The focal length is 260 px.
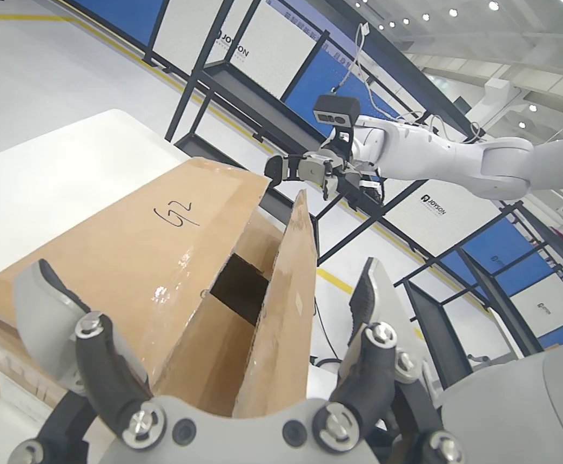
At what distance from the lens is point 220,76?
3.064 feet

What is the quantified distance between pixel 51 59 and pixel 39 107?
2.344 ft

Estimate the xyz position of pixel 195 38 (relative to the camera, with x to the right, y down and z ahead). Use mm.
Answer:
(-840, -1926, 2513)

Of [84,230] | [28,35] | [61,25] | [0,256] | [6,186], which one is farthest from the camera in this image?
[61,25]

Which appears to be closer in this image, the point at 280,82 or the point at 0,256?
the point at 0,256

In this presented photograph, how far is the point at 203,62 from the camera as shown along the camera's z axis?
0.74 meters

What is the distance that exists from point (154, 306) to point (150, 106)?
2362mm

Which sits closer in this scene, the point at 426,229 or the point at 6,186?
the point at 6,186

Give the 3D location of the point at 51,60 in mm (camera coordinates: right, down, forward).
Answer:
(-1630, -1257, 1610)

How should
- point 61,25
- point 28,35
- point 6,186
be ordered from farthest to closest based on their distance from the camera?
point 61,25, point 28,35, point 6,186

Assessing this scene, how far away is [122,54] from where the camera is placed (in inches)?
93.08

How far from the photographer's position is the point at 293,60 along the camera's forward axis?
2.63 meters

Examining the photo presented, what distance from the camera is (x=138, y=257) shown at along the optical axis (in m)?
0.19

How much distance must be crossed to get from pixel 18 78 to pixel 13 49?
400mm

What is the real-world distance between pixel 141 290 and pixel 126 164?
1.422 feet

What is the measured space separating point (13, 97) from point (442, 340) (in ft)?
8.91

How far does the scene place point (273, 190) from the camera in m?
1.38

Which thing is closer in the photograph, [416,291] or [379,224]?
[416,291]

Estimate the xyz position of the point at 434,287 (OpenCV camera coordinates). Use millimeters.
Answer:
(1891, 692, 3429)

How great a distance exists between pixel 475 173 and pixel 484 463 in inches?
19.27

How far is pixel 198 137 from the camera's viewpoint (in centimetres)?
122.9

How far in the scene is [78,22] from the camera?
2258mm

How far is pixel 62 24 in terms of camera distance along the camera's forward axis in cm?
205.1
